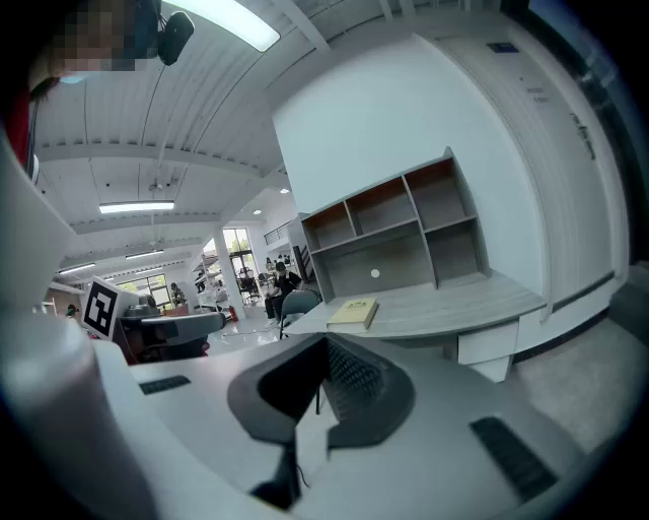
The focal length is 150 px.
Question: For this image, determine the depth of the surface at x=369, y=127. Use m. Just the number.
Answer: 0.695

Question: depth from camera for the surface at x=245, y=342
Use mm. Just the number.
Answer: 2184

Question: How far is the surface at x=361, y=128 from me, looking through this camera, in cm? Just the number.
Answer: 71.7

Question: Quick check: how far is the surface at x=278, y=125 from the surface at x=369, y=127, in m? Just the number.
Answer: 0.807

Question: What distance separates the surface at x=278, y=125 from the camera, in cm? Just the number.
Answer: 101.0

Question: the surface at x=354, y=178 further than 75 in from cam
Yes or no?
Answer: no

